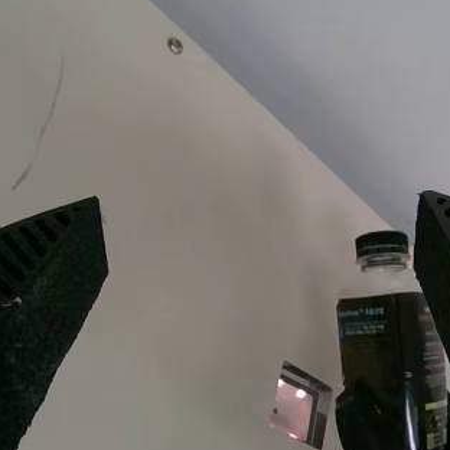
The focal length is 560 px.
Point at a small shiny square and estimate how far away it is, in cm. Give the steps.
Location: (302, 407)
Edges: (295, 438), (308, 373)
Size in the image = √((308 − 295)² + (438 − 373)²) = 66 px
Actual size ≈ 5.2 cm
Depth = focal length × actual size ÷ size in the image = 560 × 5.2 ÷ 66 = 44.1 cm
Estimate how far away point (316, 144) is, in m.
0.623
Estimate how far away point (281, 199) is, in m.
0.509
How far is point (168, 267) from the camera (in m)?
0.398
